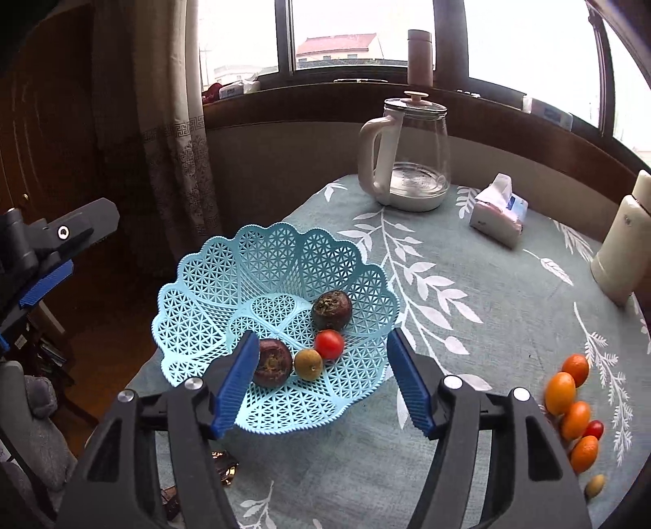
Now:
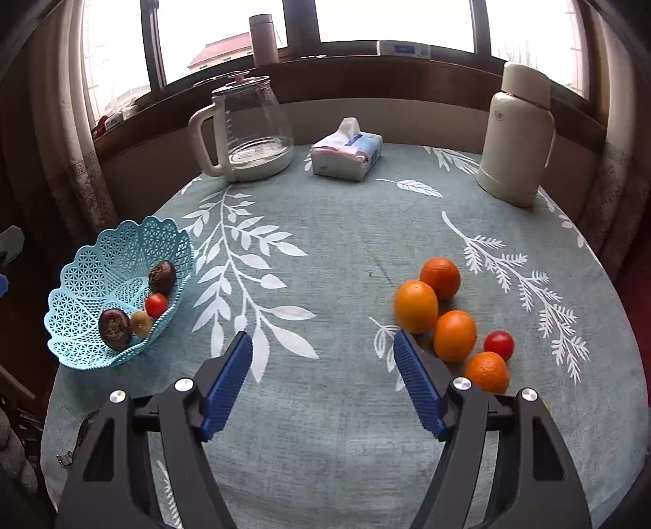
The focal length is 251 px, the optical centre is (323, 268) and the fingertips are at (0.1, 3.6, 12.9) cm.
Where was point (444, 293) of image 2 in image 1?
[577, 385]
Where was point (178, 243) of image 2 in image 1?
[357, 274]
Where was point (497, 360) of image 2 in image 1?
[595, 443]
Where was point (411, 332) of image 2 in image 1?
[553, 414]
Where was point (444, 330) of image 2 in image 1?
[573, 416]
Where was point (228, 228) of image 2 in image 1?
[398, 266]
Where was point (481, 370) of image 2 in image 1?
[585, 449]
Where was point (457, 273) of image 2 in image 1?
[588, 370]
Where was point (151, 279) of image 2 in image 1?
[322, 310]
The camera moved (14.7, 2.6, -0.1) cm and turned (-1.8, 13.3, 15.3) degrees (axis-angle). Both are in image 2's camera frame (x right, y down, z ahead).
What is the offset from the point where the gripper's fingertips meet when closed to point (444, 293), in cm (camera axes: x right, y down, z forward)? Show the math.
Same point in image 1: (577, 385)
Lens distortion: too large to triangulate
Estimated depth ~ 20.1 cm
Right of the camera ~ 10.7 cm
Down from the camera ~ 2.2 cm
Offset = (right, down, depth) - fingertips = (10.7, 2.2, 20.1) - (0.1, 3.6, 12.9) = (10.6, -1.4, 7.2) cm
Would the fingertips close on that exact spot? no
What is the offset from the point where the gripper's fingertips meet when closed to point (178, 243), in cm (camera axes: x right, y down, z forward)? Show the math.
Same point in image 1: (357, 274)
Lens distortion: too large to triangulate
Estimated depth ~ 25.8 cm
Right of the camera ~ -17.1 cm
Down from the camera ~ -3.0 cm
Offset = (right, down, depth) - fingertips = (-17.1, -3.0, 25.8) - (0.1, 3.6, 12.9) = (-17.2, -6.6, 12.9) cm
Would the fingertips close on that exact spot? no
